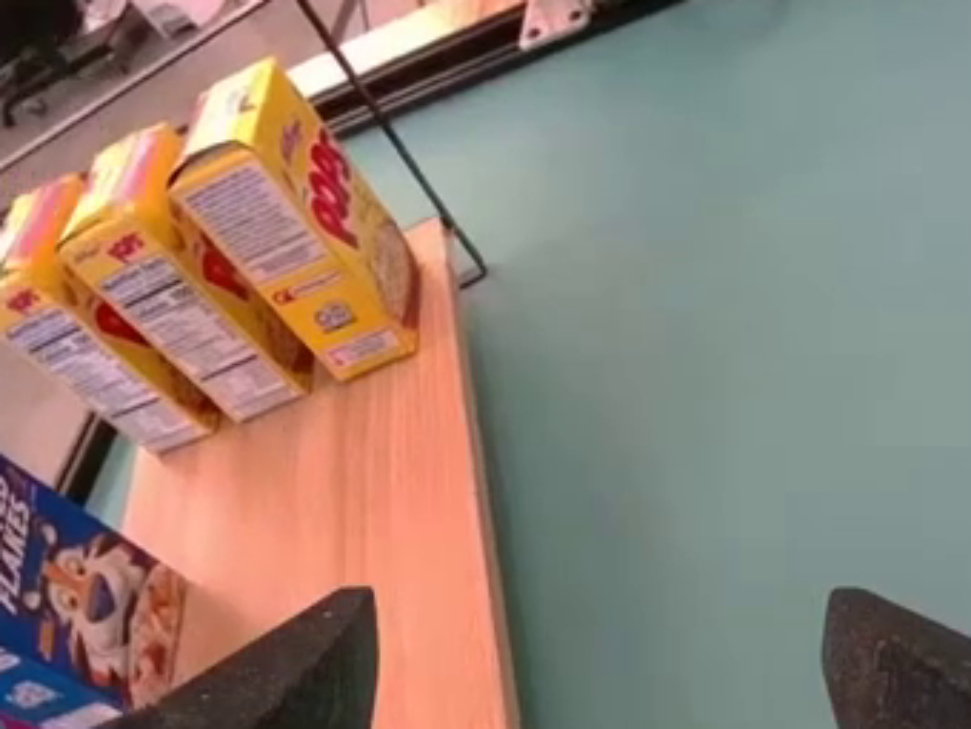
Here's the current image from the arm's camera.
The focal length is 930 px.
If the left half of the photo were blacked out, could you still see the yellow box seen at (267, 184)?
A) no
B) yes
A)

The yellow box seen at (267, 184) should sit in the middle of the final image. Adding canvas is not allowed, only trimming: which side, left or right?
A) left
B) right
B)

